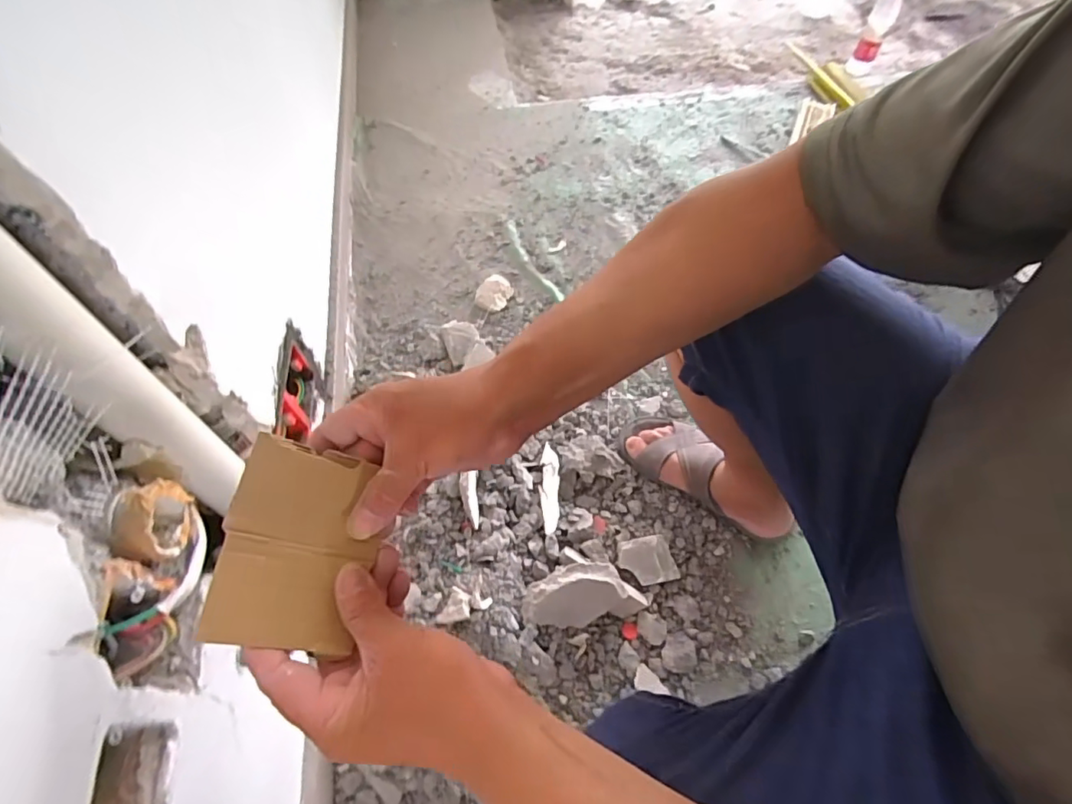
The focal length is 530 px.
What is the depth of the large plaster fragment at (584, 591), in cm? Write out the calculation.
Edges: (524, 621), (642, 594)
Physical size ≈ 15.3 cm
Size in pixels = √((642 − 524)² + (621 − 594)²) = 121 px
Depth = focal length × physical size ÷ size in pixels = 530 × 15.3 ÷ 121 = 67.0 cm
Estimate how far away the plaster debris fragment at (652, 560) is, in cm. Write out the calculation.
Edges: (617, 563), (676, 564)
Physical size ≈ 8.0 cm
Size in pixels = √((676 − 617)² + (564 − 563)²) = 59 px
Depth = focal length × physical size ÷ size in pixels = 530 × 8.0 ÷ 59 = 71.9 cm
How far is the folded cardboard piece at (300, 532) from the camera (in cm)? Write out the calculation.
Edges: (328, 451), (278, 650)
Physical size ≈ 11.6 cm
Size in pixels = √((328 − 278)² + (650 − 451)²) = 205 px
Depth = focal length × physical size ÷ size in pixels = 530 × 11.6 ÷ 205 = 30.0 cm
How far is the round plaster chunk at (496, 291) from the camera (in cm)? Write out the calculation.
Edges: (505, 277), (483, 309)
Physical size ≈ 7.2 cm
Size in pixels = √((505 − 483)² + (309 − 277)²) = 39 px
Depth = focal length × physical size ÷ size in pixels = 530 × 7.2 ÷ 39 = 97.8 cm
